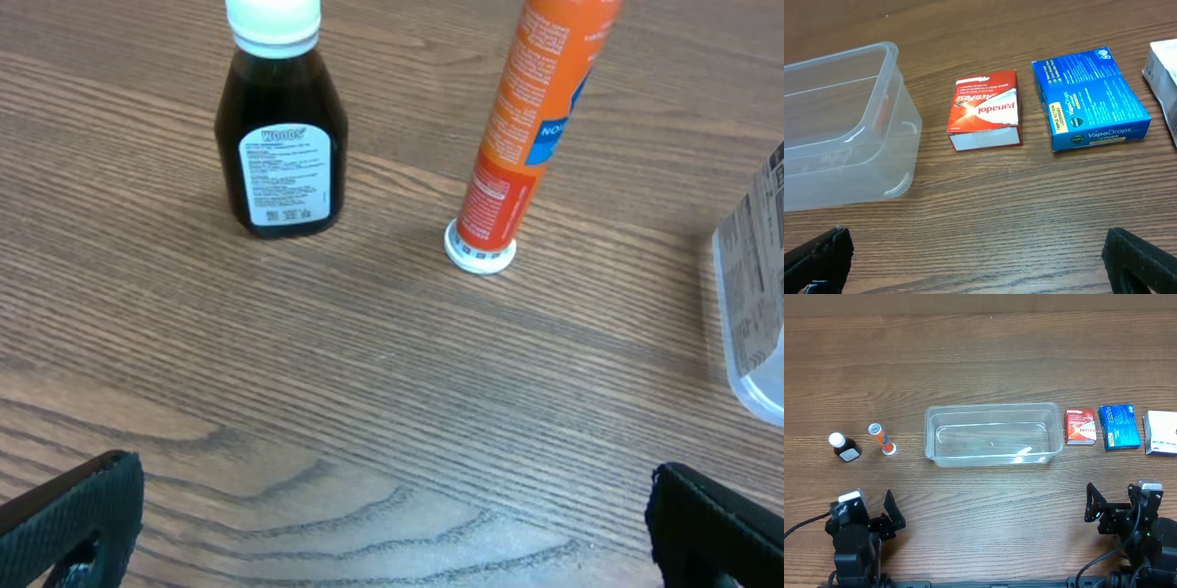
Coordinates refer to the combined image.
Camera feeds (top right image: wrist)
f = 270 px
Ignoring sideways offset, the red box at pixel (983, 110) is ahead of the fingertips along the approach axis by 19 cm.
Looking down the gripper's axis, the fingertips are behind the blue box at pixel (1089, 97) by 17 cm.
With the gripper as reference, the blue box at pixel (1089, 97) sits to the right.
